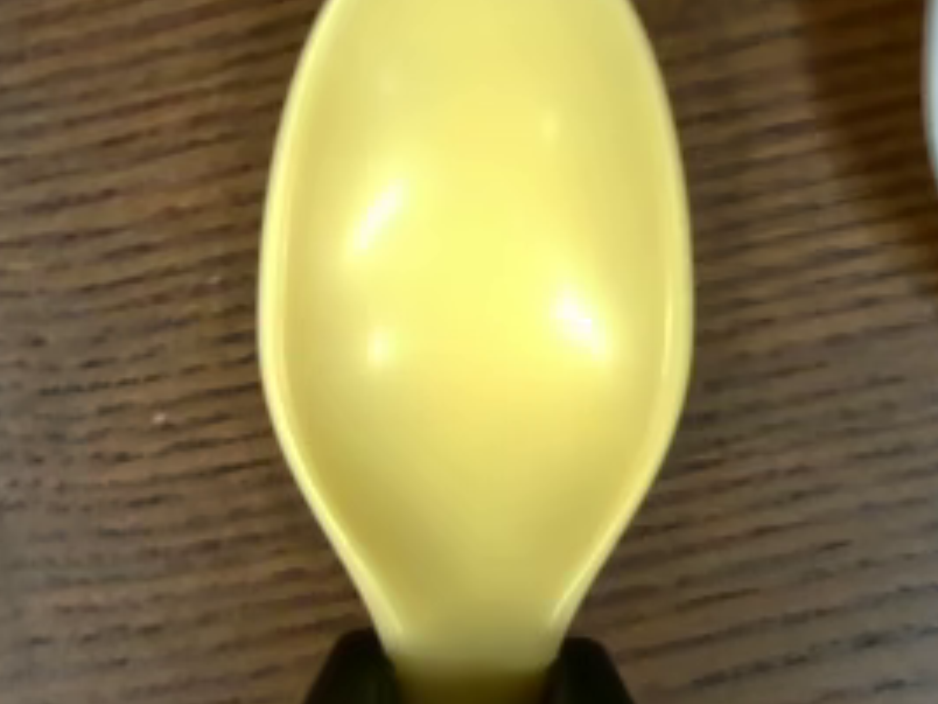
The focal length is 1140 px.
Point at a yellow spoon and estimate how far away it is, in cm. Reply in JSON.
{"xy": [474, 222], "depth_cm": 8.3}
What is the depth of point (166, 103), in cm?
9.5
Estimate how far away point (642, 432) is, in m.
0.087
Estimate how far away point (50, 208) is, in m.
0.096
